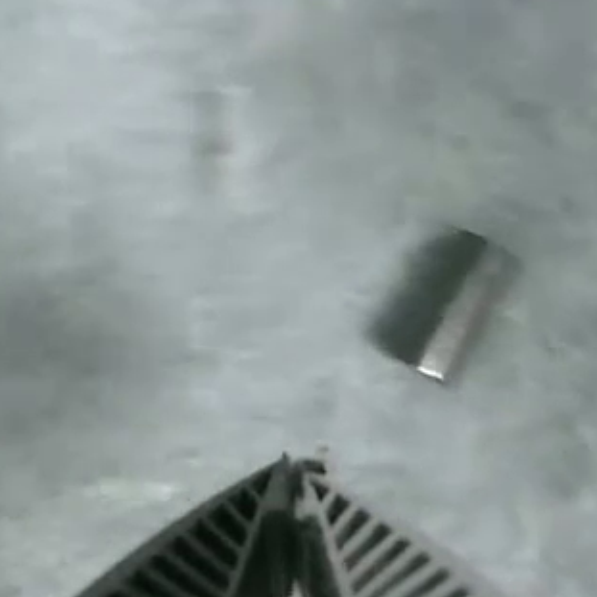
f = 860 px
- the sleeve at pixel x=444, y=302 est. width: 2.4 centimetres
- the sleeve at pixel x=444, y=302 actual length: 3.5 centimetres
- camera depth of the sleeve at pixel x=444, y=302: 20.6 centimetres
